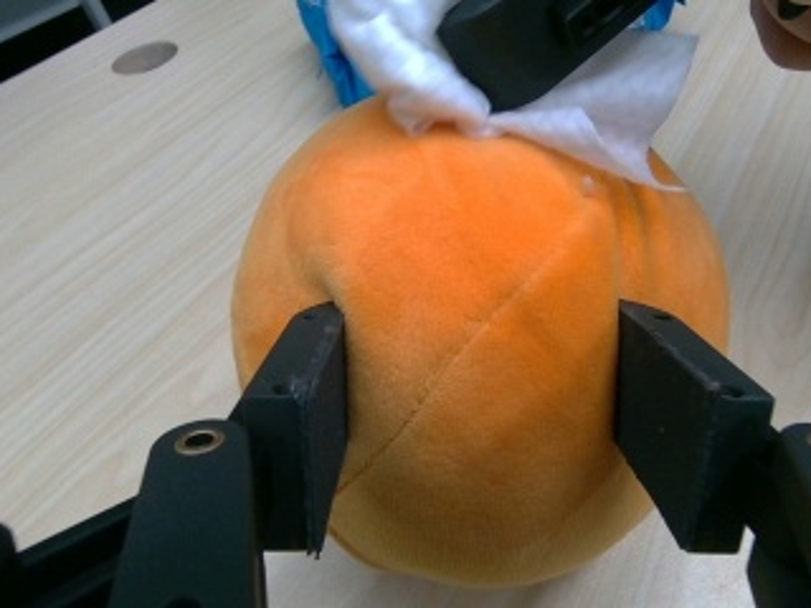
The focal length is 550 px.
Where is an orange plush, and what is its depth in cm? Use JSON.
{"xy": [477, 247], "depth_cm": 8.4}
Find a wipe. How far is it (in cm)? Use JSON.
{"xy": [596, 120], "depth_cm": 9.3}
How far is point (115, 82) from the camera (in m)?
0.39
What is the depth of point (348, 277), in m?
0.09
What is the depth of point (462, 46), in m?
0.10
